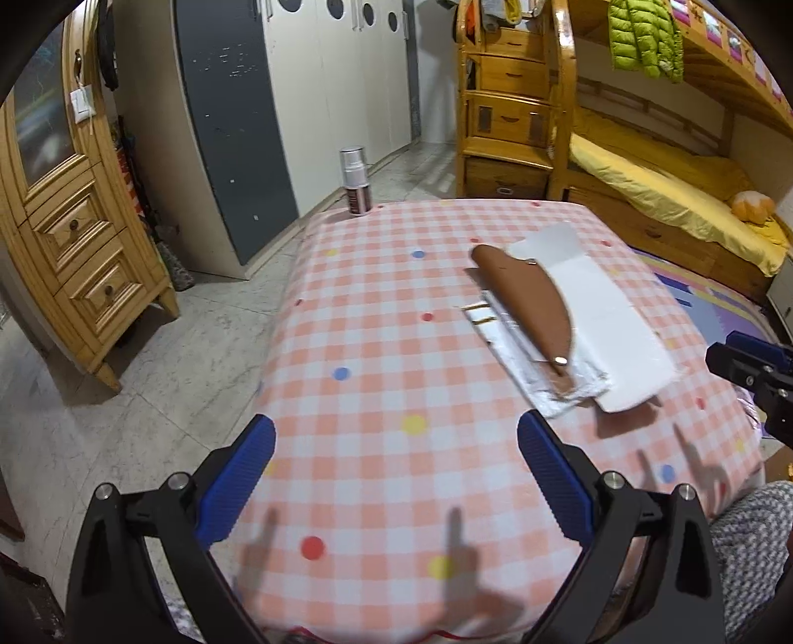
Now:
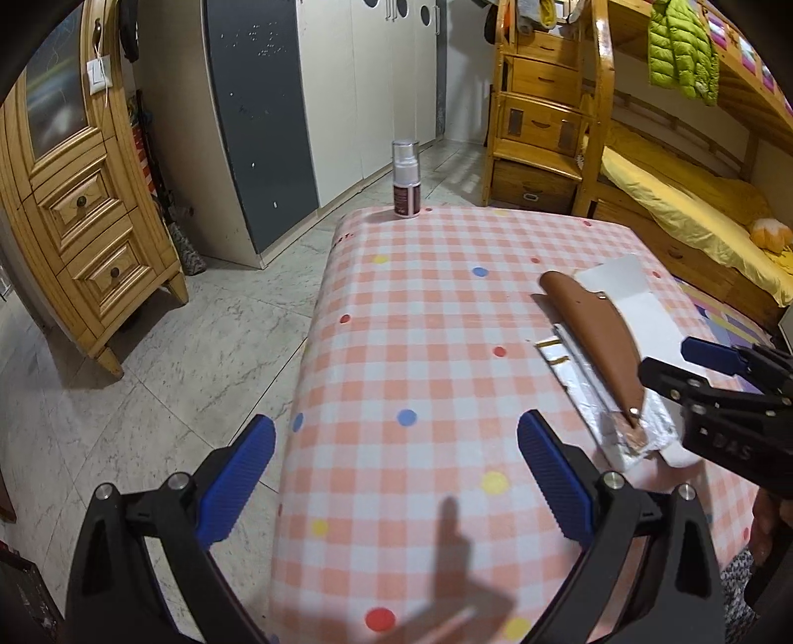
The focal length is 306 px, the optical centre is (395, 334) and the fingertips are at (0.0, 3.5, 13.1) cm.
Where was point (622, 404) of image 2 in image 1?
[547, 355]
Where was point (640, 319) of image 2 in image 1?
[574, 281]
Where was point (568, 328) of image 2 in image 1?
[495, 293]
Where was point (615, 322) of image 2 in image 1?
[543, 284]
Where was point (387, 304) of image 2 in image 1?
[334, 288]
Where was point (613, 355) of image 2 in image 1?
[538, 312]
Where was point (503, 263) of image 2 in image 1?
[442, 245]
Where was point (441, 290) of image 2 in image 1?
[381, 272]
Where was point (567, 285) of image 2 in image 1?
[493, 255]
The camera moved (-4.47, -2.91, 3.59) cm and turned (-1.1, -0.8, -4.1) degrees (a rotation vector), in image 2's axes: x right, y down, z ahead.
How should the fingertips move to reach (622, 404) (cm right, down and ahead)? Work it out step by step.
In image 1: (547, 355)
Lens distortion: too large to triangulate
Estimated depth ≈ 16.2 cm
Right of the camera ≈ 15.4 cm
Down from the camera ≈ 4.8 cm
From the fingertips = (right, down, depth) − fingertips = (15.4, 4.8, 16.2) − (0.0, 3.5, 13.1) = (15.4, 1.3, 3.1) cm
Would the fingertips close on that exact spot? no
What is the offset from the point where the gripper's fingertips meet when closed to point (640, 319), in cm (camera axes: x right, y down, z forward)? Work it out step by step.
In image 1: (574, 281)
Lens distortion: too large to triangulate
Estimated depth ≈ 20.6 cm
Right of the camera ≈ 21.7 cm
Down from the camera ≈ -1.3 cm
From the fingertips = (right, down, depth) − fingertips = (21.7, -1.3, 20.6) − (0.0, 3.5, 13.1) = (21.7, -4.8, 7.5) cm
Would the fingertips close on that exact spot? no
